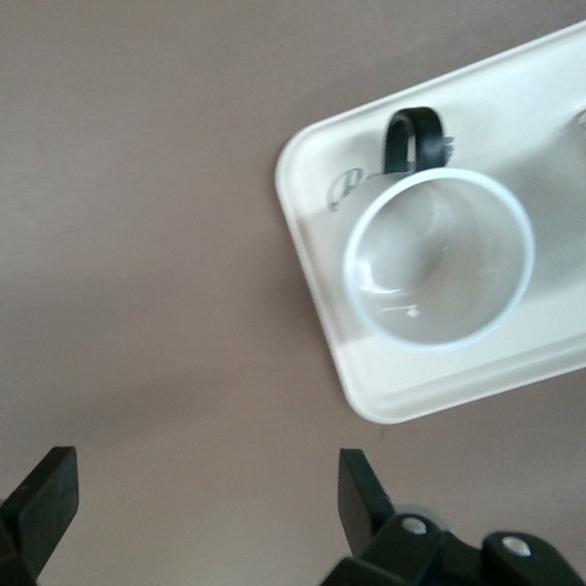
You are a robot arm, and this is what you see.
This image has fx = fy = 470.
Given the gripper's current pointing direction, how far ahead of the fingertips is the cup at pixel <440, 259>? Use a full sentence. The gripper's remaining advance to be level with the cup at pixel <440, 259> is 16.5 centimetres.
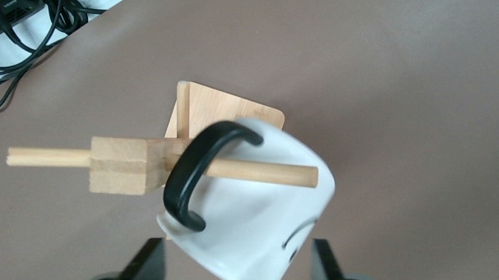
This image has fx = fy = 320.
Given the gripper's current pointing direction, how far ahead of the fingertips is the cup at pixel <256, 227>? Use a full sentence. The gripper's remaining advance to be level with the cup at pixel <256, 227> is 2.6 centimetres.
